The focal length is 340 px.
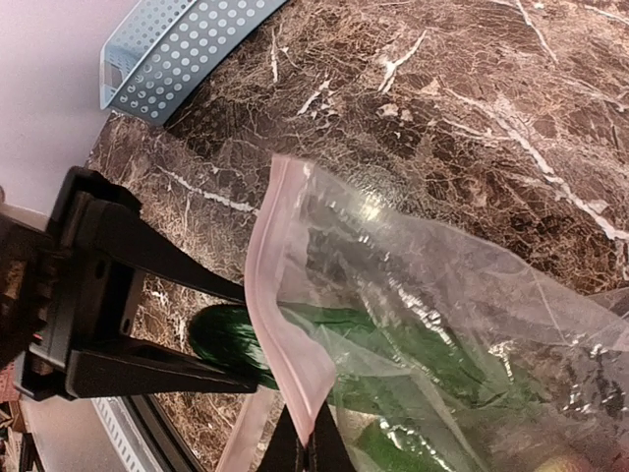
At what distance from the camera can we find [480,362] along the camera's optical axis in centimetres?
15.9

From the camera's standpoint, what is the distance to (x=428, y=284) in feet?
0.614

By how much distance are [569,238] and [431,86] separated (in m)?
0.139

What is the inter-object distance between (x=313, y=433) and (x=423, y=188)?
17.0 cm

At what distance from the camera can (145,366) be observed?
0.113m

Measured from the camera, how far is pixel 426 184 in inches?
7.98

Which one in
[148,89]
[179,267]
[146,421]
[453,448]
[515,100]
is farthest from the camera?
[148,89]

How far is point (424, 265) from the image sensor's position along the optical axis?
0.192m

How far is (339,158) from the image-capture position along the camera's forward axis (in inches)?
9.44

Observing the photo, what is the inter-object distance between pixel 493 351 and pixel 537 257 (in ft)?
0.191

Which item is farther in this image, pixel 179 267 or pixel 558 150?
pixel 558 150

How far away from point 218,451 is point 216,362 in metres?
0.164

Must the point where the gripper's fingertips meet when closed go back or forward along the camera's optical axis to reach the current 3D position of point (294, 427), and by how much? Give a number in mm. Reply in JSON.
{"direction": "back", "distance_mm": 21}

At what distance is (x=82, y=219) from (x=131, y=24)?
0.464 metres

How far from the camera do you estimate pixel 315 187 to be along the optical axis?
24.3cm

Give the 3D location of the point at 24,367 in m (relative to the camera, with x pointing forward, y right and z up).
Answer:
(0.096, -0.115, -0.053)

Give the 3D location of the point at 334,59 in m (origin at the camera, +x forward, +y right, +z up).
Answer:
(0.265, 0.025, 0.154)

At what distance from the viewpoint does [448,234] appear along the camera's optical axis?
189 mm

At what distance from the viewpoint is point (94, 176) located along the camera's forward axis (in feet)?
0.390

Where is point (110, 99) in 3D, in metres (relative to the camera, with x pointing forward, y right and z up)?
(0.306, -0.214, 0.150)

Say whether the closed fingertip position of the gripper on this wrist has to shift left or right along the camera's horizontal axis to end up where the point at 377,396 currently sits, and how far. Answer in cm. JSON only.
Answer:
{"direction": "right", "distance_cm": 4.1}

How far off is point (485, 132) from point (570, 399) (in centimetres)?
16.9

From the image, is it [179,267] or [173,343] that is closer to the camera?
[179,267]

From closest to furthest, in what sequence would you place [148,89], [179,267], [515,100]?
[179,267] < [515,100] < [148,89]

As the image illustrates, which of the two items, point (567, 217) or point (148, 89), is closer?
point (567, 217)

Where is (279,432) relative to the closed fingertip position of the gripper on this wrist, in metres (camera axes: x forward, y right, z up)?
(-0.023, -0.007, 0.005)

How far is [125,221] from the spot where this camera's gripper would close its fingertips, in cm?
9.2
